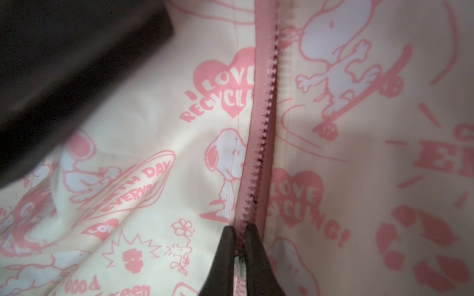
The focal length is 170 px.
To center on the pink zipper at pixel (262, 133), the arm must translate right.
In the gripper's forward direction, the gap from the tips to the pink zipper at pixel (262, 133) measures 2.7cm.
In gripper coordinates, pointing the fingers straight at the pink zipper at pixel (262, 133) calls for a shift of 1.3cm right and 5.1cm up.
